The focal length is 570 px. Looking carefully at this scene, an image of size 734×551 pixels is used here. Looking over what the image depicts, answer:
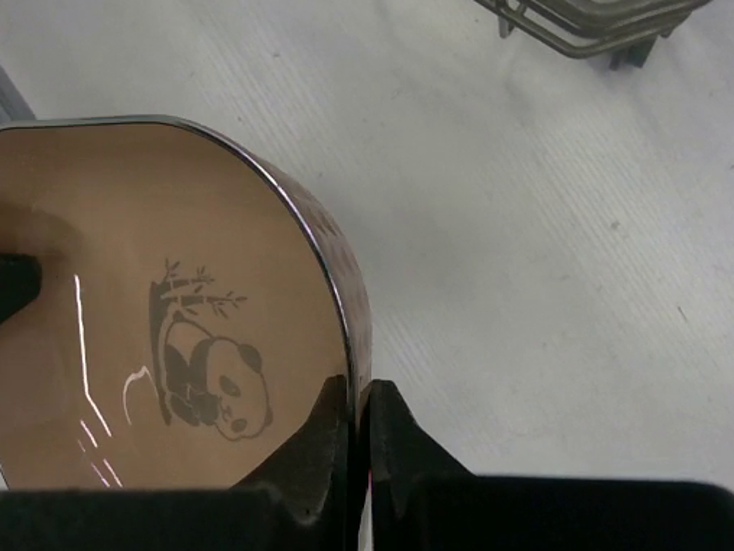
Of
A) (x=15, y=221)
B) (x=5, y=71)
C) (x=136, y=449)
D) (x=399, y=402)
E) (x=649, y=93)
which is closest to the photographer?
(x=399, y=402)

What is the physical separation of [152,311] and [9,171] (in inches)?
2.24

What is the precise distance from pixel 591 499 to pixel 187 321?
0.16 metres

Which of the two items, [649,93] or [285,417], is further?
[649,93]

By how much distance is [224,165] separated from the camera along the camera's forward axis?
155mm

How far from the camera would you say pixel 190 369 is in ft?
0.60

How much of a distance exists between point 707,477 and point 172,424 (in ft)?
1.00

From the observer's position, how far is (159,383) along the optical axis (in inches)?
7.43

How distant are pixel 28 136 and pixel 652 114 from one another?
0.954 feet

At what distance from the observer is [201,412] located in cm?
18.6

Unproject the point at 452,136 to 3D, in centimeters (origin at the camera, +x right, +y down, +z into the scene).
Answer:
(4.9, -7.9, 32.9)

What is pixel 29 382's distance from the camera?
0.608 ft

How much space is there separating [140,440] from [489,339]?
0.701ft

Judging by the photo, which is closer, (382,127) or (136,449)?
(136,449)

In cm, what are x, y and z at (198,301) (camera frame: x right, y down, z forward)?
(-5.2, 0.8, 17.6)

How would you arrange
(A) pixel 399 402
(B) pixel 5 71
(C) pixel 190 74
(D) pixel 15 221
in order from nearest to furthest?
(A) pixel 399 402
(D) pixel 15 221
(C) pixel 190 74
(B) pixel 5 71

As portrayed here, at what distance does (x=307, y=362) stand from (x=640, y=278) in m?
0.23

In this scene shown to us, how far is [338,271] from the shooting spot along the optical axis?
139 mm

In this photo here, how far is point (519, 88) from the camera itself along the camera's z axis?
0.32 metres

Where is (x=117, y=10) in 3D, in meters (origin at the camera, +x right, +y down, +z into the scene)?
(-0.157, -0.167, 0.362)

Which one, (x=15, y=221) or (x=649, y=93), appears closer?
(x=15, y=221)

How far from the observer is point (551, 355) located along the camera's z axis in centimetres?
33.5

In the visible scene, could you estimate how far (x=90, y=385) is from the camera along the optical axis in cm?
19.4
